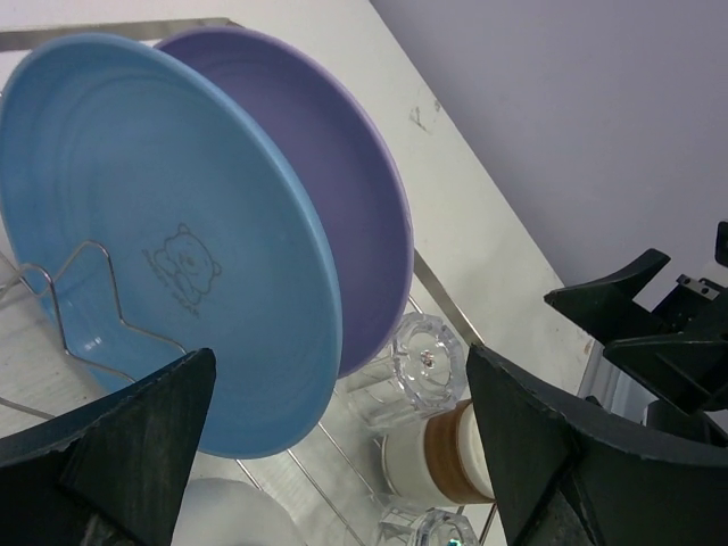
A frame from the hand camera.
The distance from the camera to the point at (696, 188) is 24.4 inches.
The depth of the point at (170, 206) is 8.0 inches.
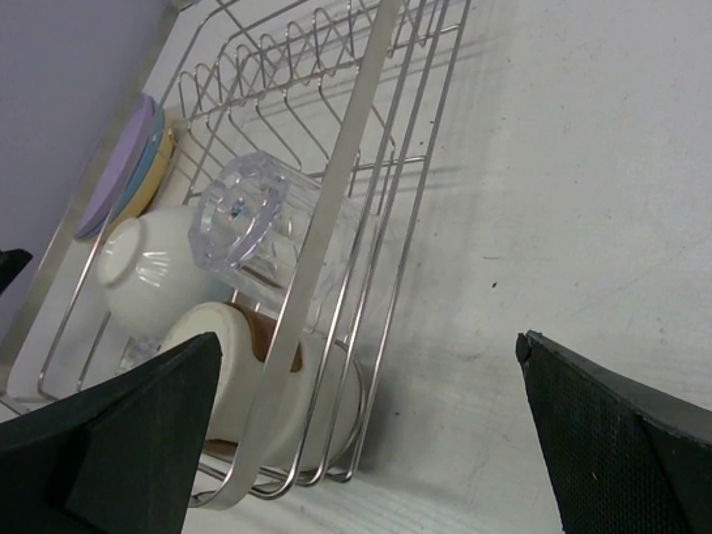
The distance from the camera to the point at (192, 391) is 5.0 inches.
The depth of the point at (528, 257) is 10.9 inches.
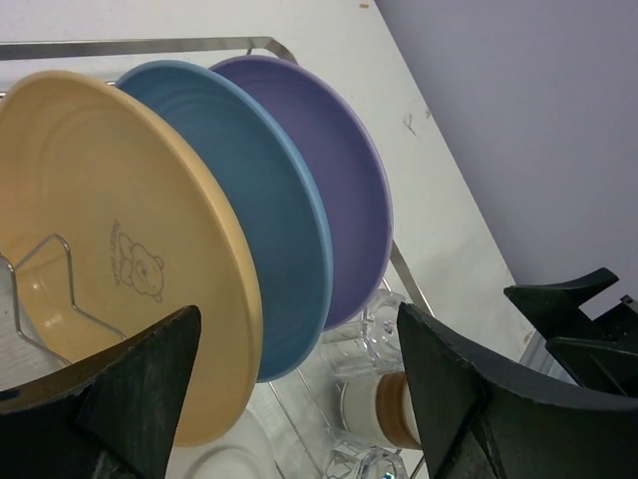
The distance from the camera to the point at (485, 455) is 2.9 inches.
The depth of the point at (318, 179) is 9.6 inches.
